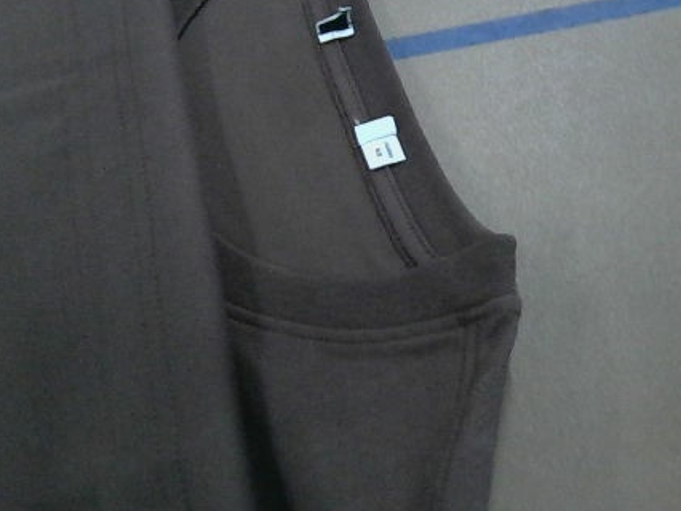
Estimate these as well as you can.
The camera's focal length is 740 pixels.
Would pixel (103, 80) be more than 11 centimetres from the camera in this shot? Yes
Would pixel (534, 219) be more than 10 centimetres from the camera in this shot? Yes
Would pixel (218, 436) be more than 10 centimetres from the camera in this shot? Yes
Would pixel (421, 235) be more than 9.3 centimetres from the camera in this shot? Yes
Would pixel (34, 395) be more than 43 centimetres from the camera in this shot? No
